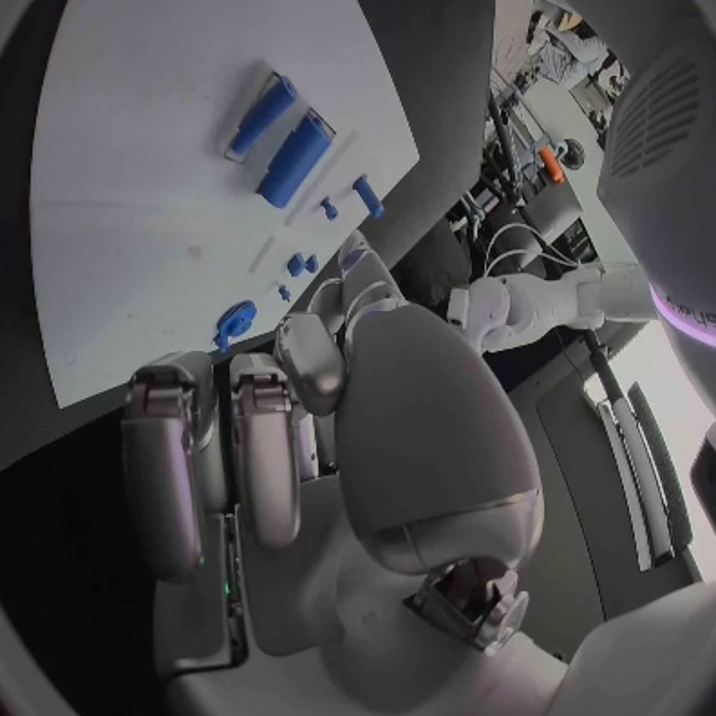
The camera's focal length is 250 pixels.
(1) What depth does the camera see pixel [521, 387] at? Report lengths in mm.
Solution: Around 2574 millimetres
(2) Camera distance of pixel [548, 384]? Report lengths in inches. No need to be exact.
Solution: Around 87 inches
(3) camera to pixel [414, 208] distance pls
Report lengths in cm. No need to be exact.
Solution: Around 49 centimetres
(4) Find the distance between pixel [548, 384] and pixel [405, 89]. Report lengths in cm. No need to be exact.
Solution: Around 294 centimetres
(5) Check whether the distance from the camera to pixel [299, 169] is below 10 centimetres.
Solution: No
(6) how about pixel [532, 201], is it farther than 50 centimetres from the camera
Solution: Yes
